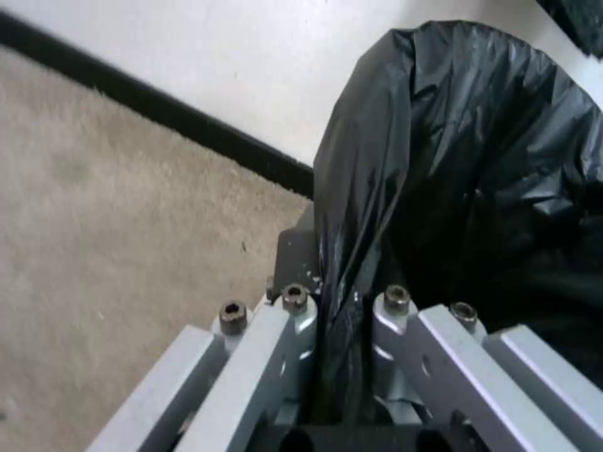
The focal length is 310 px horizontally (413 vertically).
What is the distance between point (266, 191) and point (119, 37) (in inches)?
12.03

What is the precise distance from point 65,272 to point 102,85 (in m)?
0.277

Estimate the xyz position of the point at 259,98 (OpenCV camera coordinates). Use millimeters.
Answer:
(-68, -168, 525)

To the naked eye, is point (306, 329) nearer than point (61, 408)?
Yes

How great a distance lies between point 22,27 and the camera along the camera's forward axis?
0.503 meters

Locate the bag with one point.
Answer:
(452, 156)

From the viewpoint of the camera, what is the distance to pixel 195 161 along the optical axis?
1.843 feet

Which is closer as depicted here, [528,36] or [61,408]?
[61,408]

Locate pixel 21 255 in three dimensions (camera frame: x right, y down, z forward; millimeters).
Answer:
(-358, 26, 392)

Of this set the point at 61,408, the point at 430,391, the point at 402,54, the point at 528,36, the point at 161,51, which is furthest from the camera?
the point at 161,51

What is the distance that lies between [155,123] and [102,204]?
0.537 feet

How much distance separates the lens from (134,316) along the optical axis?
0.402 m

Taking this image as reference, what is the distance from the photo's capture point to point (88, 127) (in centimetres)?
51.2

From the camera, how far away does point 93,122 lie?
52.1 centimetres

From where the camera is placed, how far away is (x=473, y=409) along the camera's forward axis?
6.4cm

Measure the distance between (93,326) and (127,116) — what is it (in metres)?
0.302

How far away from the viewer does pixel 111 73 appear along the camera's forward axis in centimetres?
52.8

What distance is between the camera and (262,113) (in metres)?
0.540
